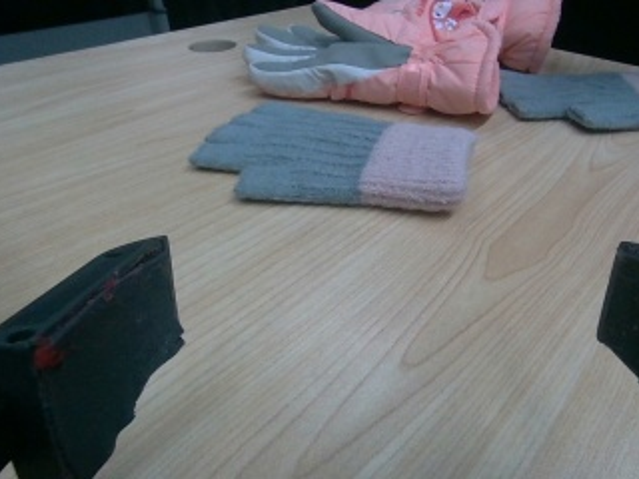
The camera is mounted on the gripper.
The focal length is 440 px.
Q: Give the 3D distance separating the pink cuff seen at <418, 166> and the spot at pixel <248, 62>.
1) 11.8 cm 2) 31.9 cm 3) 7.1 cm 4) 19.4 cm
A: 4
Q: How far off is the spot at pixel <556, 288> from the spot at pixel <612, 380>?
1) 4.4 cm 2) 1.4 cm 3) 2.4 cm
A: 1
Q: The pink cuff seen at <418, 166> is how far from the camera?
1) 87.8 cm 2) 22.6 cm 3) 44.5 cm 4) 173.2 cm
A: 2
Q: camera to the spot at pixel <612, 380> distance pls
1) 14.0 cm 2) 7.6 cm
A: 1
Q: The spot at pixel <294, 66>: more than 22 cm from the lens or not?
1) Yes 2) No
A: 1
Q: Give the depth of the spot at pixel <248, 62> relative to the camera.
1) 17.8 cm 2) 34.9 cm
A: 2
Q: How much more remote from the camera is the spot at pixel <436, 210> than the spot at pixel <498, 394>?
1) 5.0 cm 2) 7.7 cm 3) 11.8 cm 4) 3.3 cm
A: 2
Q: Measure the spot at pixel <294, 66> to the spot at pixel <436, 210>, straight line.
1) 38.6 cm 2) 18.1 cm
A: 2
